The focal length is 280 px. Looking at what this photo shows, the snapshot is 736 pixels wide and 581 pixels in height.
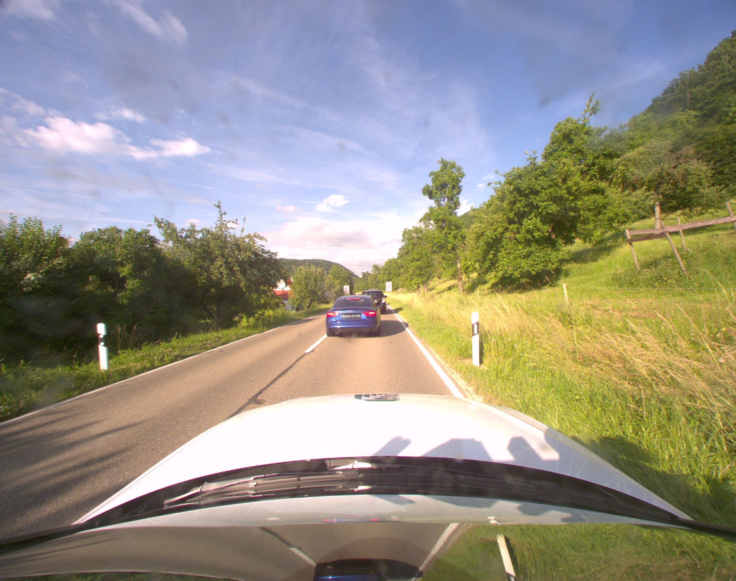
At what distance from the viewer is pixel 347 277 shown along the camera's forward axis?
68.3 metres

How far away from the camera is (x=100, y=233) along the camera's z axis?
8545 millimetres

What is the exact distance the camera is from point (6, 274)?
22.3ft

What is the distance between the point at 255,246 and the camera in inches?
611

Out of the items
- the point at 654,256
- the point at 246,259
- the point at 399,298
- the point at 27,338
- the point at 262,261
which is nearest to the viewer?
the point at 27,338

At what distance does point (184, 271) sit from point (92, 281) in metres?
3.62

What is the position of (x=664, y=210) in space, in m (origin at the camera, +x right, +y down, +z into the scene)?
(22.94, -6.11, 21.72)

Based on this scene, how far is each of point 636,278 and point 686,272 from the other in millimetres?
1305

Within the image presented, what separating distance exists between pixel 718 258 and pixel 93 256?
18745 millimetres

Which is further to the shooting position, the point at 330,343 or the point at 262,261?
the point at 262,261

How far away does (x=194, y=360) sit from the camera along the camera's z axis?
21.6 ft

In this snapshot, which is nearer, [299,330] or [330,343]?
[330,343]

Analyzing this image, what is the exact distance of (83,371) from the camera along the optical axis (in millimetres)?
5192

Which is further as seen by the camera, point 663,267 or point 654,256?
point 654,256

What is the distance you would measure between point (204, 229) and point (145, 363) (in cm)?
1174

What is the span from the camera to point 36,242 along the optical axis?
7.37 m

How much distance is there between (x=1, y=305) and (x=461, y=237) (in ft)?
65.0

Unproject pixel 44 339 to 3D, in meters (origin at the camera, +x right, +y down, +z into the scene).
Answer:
(-9.63, 1.46, 8.06)

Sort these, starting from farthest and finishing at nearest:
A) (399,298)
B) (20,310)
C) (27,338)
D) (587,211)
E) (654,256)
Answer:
(399,298) > (587,211) > (654,256) > (27,338) > (20,310)

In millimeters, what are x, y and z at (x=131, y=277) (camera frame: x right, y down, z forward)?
(-8848, -398, 10069)

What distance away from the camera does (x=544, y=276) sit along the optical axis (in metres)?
16.6

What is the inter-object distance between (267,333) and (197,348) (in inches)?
119

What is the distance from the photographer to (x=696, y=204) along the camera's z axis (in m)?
19.2
